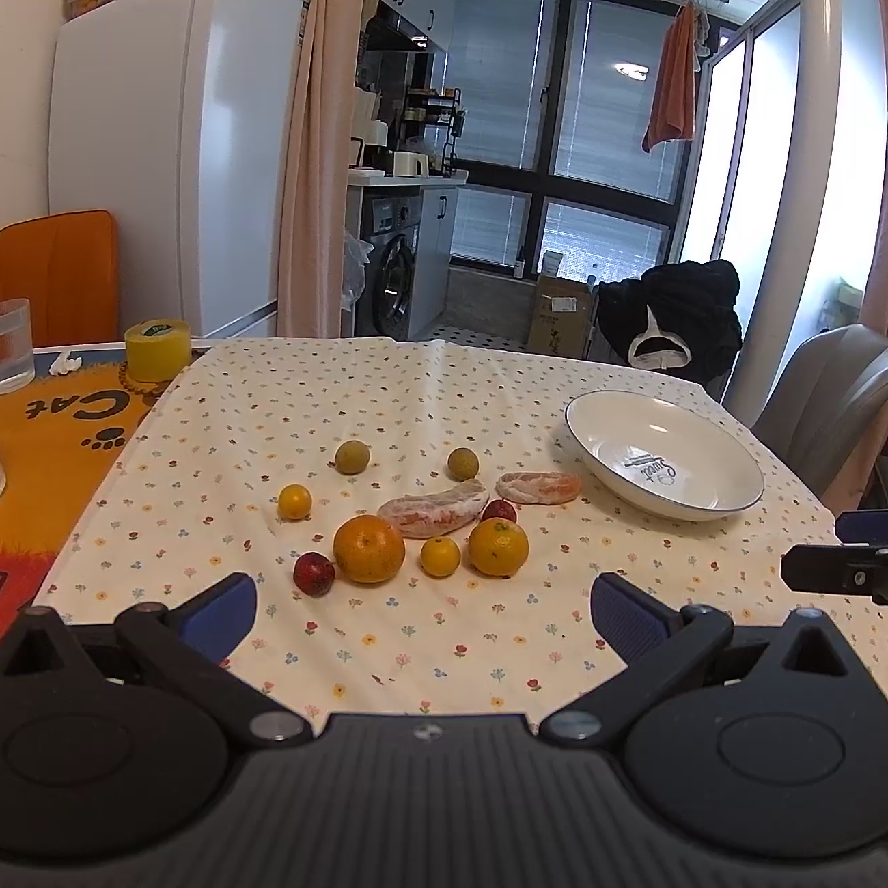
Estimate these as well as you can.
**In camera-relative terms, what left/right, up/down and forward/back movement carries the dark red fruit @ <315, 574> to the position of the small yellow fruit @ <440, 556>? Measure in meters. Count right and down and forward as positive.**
(0.074, -0.007, 0.027)

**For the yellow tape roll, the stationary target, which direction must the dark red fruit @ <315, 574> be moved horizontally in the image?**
left

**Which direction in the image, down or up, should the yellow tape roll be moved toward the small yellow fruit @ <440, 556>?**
down

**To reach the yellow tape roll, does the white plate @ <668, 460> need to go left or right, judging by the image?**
left

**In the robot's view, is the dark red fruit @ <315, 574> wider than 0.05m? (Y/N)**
N

